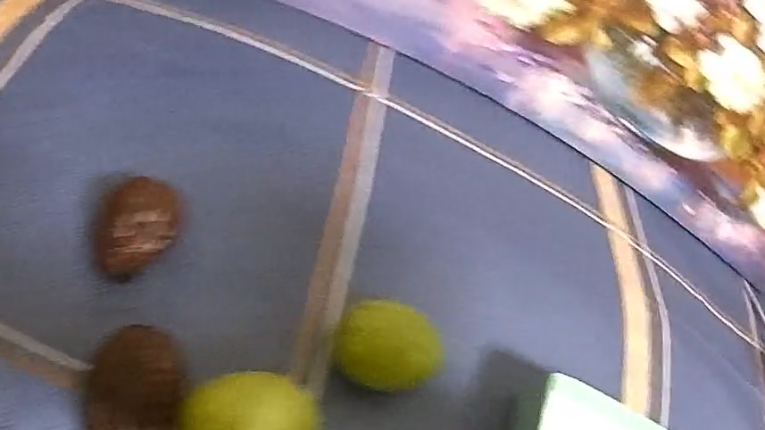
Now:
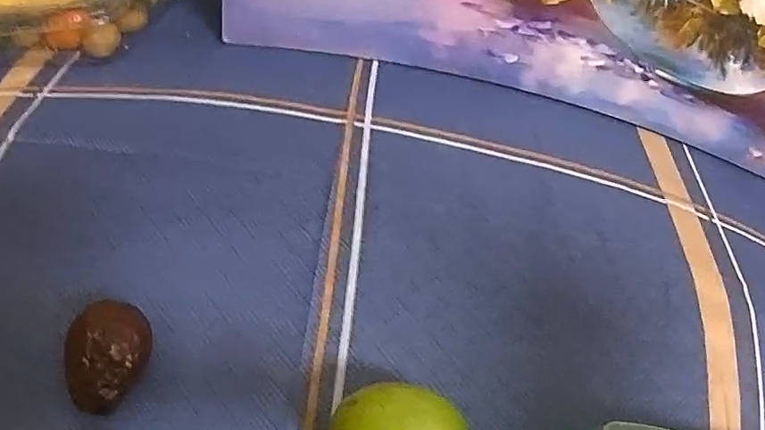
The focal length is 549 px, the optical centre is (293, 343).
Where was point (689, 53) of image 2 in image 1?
[653, 112]
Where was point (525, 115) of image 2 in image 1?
[504, 126]
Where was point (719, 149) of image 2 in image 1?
[656, 197]
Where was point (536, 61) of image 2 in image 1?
[524, 85]
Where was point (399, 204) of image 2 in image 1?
[398, 168]
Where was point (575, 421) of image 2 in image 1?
[520, 375]
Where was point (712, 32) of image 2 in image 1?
[679, 101]
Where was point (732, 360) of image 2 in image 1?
[645, 363]
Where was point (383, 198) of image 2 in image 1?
[386, 160]
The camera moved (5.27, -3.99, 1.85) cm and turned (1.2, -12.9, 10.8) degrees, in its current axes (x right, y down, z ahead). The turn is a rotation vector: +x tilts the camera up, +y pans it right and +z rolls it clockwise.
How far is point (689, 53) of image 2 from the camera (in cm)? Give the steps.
Match in image 1: (653, 112)
Lens distortion: too large to triangulate
Estimated depth ~ 25.4 cm
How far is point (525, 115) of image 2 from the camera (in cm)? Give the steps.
Match in image 1: (504, 126)
Lens distortion: too large to triangulate
Estimated depth ~ 30.0 cm
